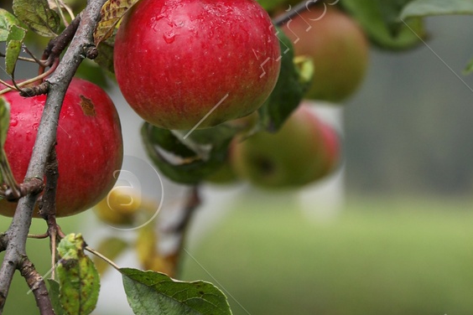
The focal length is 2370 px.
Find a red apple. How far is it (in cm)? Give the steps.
Position in the image: (196, 58)
Edge pixels: (114, 66), (279, 48)
Size in pixels = √((279 - 114)² + (66 - 48)²) = 166 px
Actual size ≈ 6.5 cm
Distance = focal length · actual size / size in pixels = 2370 · 6.5 / 166 = 92.8 cm
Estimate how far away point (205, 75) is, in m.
0.93
